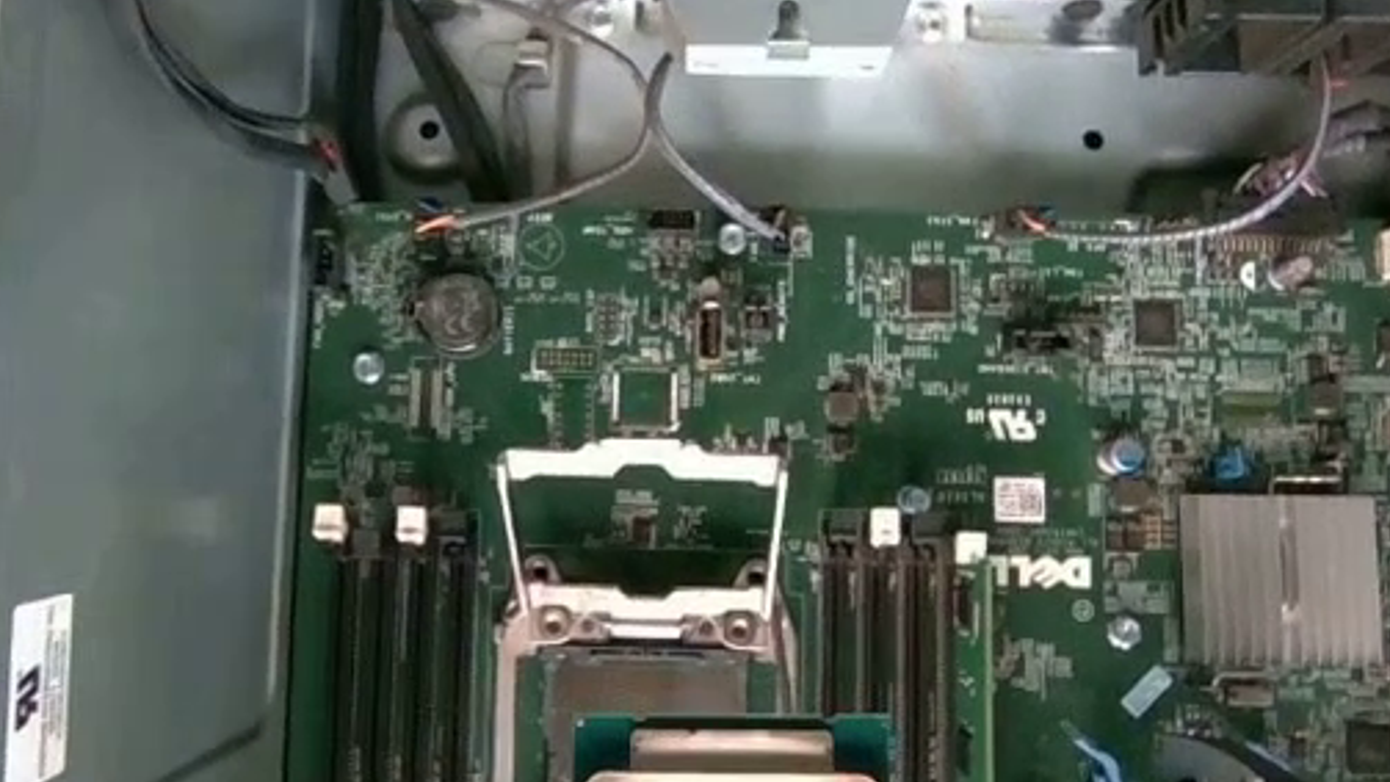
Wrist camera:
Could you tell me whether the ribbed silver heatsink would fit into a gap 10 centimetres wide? Yes
